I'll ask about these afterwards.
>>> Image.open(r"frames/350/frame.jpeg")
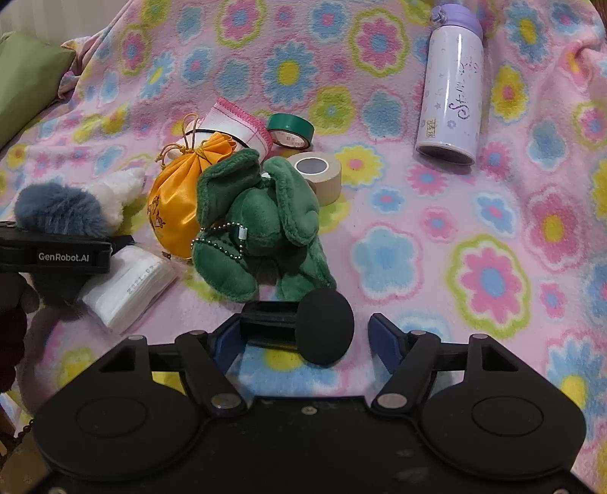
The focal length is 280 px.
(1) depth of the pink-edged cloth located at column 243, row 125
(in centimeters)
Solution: 23 centimeters.
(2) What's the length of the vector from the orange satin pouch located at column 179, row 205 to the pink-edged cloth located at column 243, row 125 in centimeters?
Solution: 11 centimeters.
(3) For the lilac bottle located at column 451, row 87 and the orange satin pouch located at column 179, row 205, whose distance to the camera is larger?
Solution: The lilac bottle.
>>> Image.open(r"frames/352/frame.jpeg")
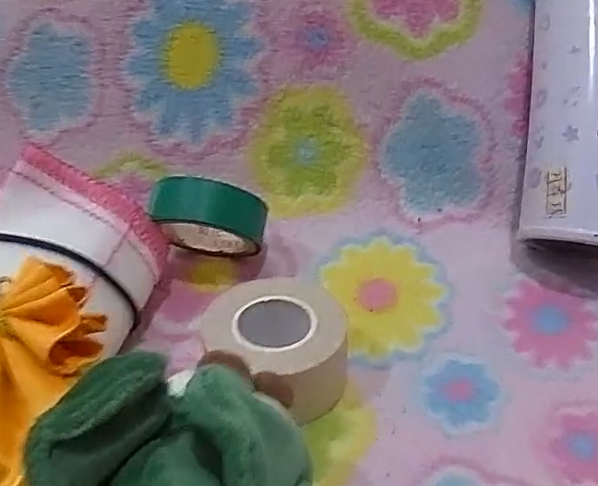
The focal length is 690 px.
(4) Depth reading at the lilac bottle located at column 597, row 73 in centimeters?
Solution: 25 centimeters.
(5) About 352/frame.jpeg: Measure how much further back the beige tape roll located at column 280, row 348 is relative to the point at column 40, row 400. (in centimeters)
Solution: 5 centimeters.
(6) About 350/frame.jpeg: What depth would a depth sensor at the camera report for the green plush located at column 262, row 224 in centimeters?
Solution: 13 centimeters.
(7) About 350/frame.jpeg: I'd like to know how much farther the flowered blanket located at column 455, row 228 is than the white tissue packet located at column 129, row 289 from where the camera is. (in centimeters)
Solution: 6 centimeters.
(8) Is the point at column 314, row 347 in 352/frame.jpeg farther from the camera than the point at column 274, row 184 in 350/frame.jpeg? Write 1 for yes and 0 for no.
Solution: 1
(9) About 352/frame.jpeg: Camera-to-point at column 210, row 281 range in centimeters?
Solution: 28 centimeters.
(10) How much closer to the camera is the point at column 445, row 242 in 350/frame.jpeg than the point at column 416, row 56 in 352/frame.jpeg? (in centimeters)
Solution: 10 centimeters.
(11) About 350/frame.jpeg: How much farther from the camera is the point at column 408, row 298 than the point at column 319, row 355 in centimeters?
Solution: 3 centimeters.
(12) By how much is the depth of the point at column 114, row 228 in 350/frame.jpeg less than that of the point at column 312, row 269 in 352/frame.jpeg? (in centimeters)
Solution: 10 centimeters.
